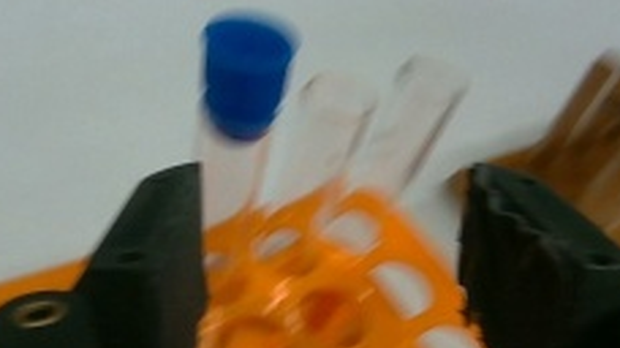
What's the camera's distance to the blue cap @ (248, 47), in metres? 0.10 metres
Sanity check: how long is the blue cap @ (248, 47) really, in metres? 0.02 metres
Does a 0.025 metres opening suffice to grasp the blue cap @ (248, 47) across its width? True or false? true
